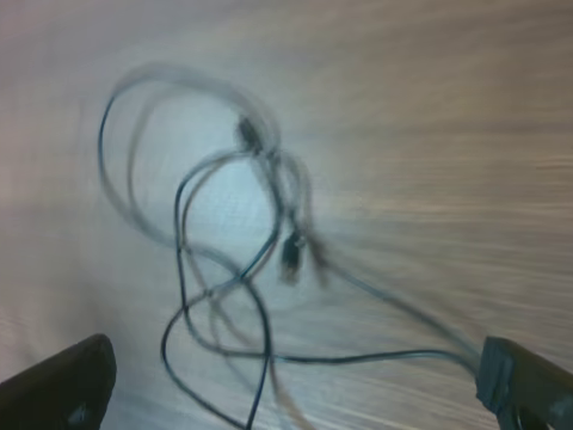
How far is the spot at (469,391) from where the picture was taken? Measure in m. ~0.202m
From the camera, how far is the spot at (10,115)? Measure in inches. ~17.5in
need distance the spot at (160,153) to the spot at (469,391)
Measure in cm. ~27.8cm
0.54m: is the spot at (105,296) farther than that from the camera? nope
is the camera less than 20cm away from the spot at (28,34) nope
